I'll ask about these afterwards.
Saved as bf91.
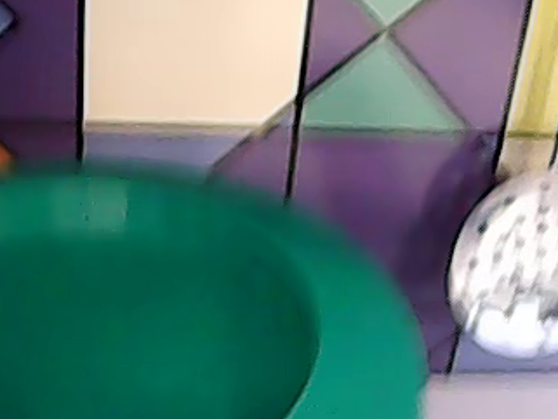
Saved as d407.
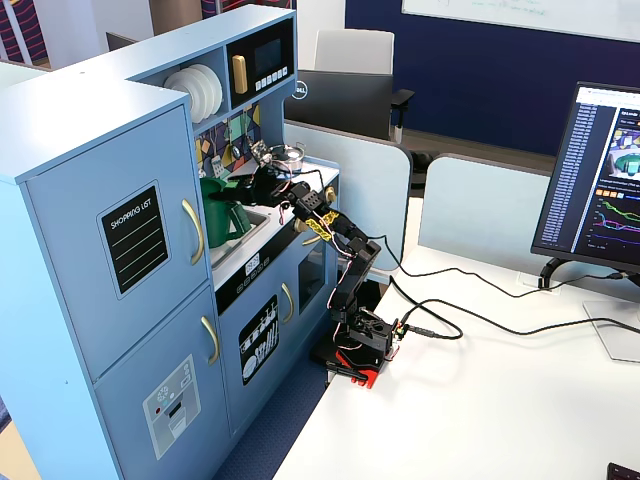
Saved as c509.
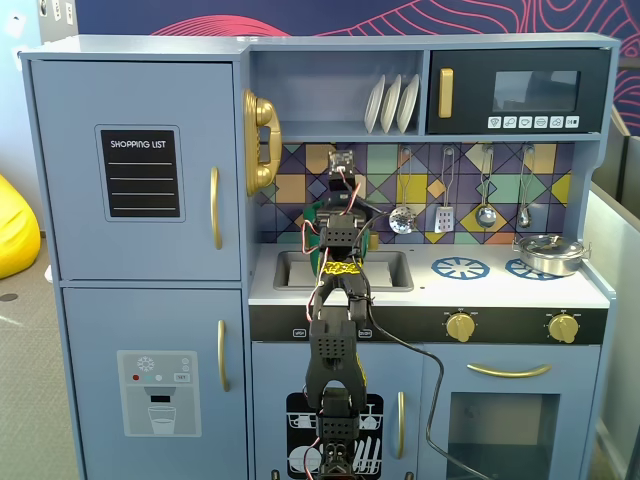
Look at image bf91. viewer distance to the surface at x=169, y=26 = 388 millimeters
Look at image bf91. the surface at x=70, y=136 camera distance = 402 millimeters
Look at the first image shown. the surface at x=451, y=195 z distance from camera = 439 millimeters
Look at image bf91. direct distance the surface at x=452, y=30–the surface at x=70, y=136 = 140 millimeters
